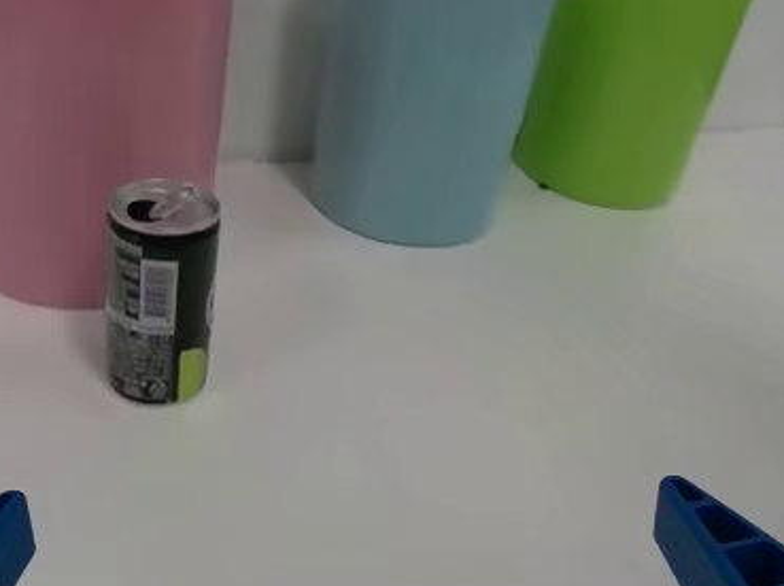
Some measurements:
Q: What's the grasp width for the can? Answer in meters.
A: 0.049
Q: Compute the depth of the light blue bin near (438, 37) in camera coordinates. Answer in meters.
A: 0.534
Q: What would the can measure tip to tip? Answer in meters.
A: 0.110
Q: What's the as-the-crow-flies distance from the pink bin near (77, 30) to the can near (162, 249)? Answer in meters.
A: 0.118
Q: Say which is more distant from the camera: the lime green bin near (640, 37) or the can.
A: lime green bin
